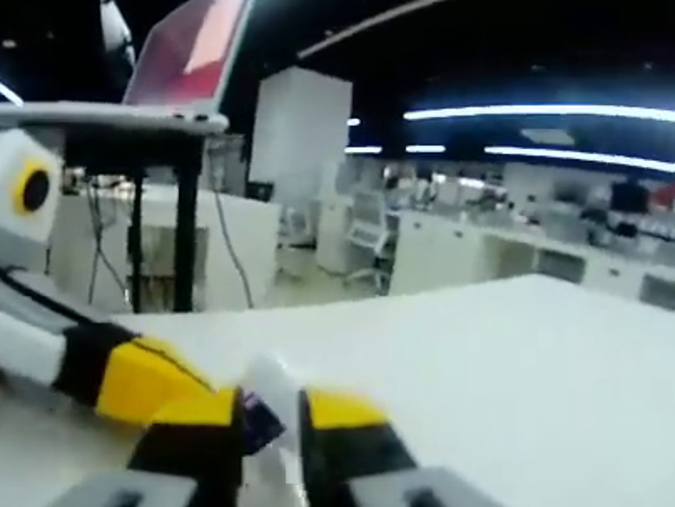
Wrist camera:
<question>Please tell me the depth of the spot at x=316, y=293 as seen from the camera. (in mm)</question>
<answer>2955 mm</answer>
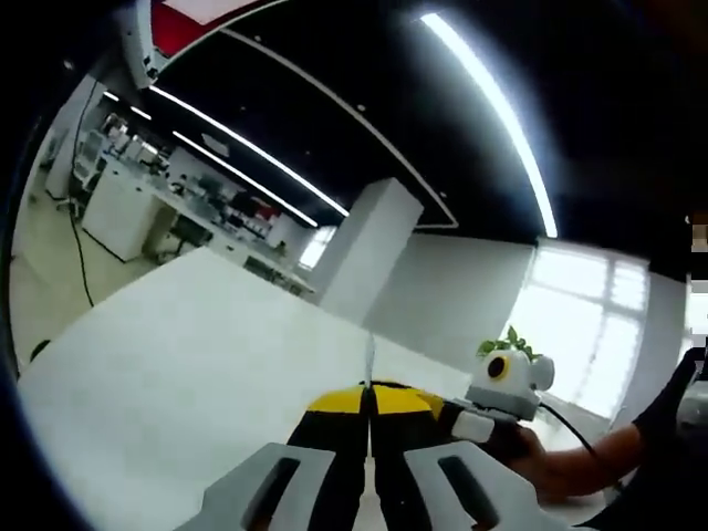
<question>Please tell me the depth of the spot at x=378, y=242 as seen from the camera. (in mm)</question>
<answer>3062 mm</answer>
